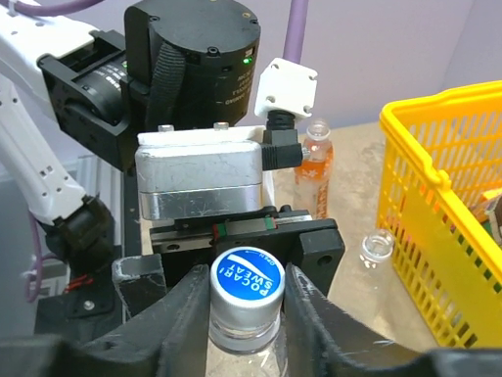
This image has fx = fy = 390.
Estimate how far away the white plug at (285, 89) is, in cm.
14.4
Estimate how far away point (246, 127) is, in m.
0.141
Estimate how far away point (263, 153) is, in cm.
13.5
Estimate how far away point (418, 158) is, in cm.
43.1
